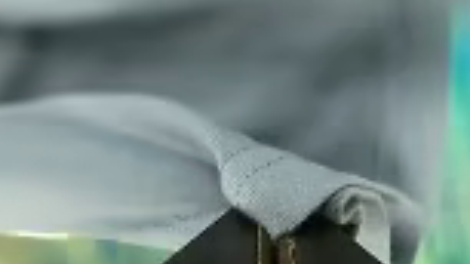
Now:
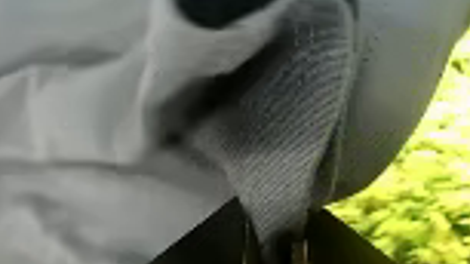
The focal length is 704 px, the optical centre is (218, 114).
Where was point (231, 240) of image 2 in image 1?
on the gripper
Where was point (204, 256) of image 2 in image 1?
on the gripper
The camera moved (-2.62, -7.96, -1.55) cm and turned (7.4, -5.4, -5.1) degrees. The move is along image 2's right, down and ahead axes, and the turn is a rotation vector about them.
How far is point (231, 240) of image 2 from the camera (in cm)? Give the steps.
In image 1: it moves with the camera, so can't triangulate
Estimated depth ≈ 13.7 cm
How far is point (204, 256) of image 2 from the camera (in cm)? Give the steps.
In image 1: it moves with the camera, so can't triangulate
Estimated depth ≈ 13.0 cm
